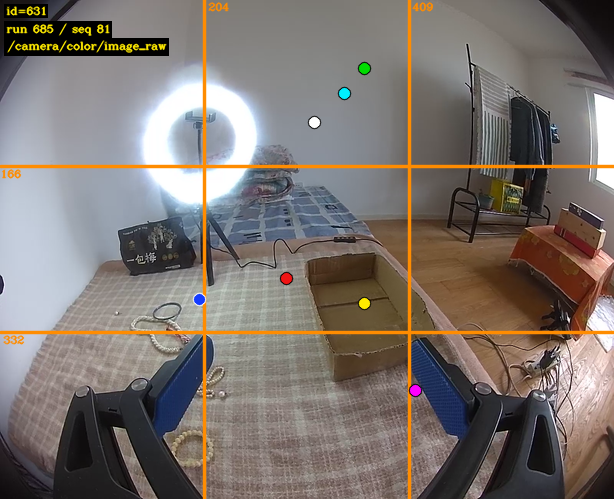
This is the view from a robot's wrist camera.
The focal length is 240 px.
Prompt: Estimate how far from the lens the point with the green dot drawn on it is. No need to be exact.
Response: approximately 130 cm

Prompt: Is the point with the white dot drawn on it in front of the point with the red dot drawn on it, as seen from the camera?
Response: no

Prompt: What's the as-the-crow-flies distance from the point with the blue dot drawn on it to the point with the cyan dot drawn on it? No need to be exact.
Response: approximately 172 cm

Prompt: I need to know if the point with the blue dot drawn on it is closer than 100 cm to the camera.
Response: yes

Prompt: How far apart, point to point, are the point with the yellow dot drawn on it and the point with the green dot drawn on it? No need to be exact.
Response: approximately 184 cm

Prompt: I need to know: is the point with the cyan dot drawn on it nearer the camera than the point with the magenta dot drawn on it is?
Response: no

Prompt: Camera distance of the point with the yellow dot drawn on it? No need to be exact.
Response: approximately 46 cm

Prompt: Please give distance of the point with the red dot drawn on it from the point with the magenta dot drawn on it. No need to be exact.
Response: approximately 38 cm

